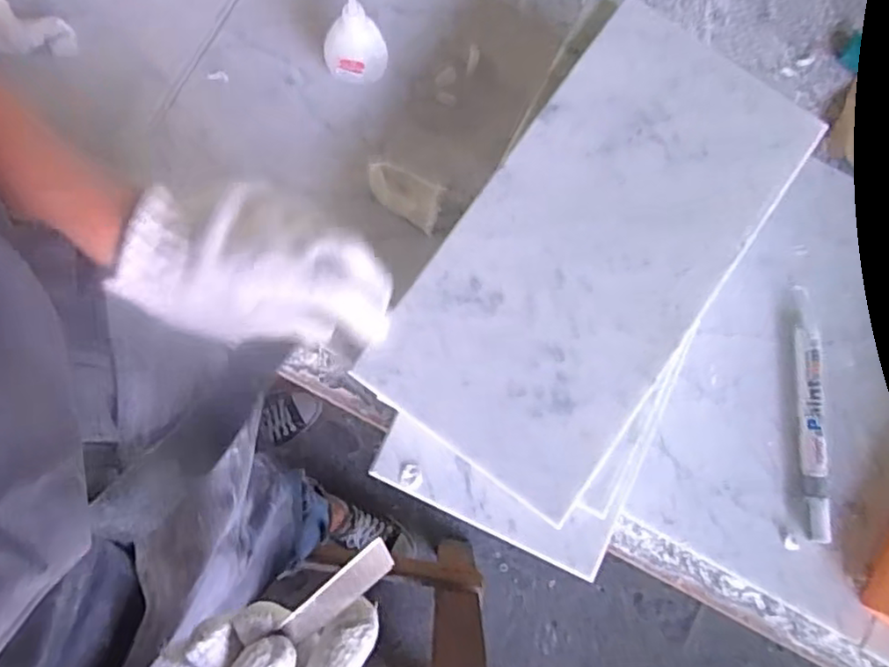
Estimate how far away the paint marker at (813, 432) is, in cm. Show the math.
Opposite edges: (805, 292), (816, 543)
Real span across the line of sight ≈ 17.7 cm
Span in the image = √((816 − 805)² + (543 − 292)²) = 251 px
Focal length ≈ 660 px
Depth = focal length × real span / span in the image = 660 × 17.7 / 251 = 46.5 cm
